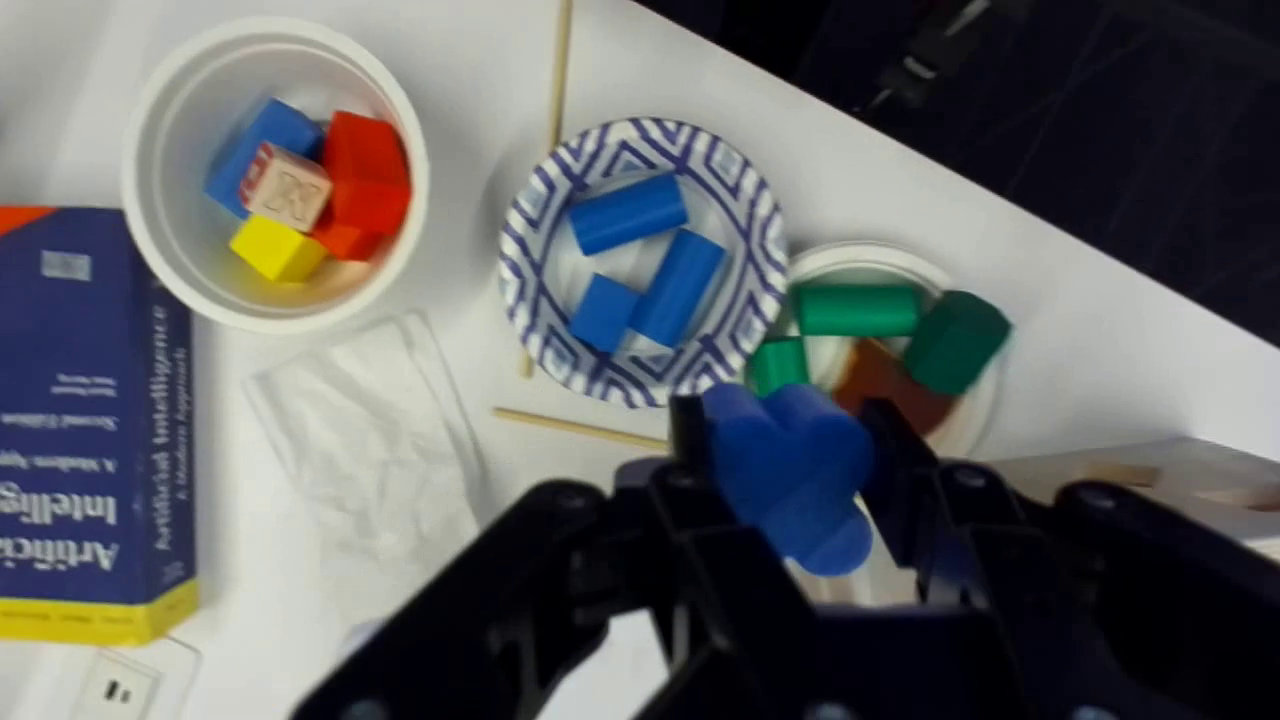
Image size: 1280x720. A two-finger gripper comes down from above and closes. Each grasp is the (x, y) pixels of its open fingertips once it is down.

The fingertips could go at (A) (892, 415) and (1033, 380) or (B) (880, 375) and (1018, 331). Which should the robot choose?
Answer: B

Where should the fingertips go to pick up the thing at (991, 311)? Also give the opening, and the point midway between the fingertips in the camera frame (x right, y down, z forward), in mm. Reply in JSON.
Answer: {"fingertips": [[943, 412], [949, 270]], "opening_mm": 76, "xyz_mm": [161, -11, 394]}

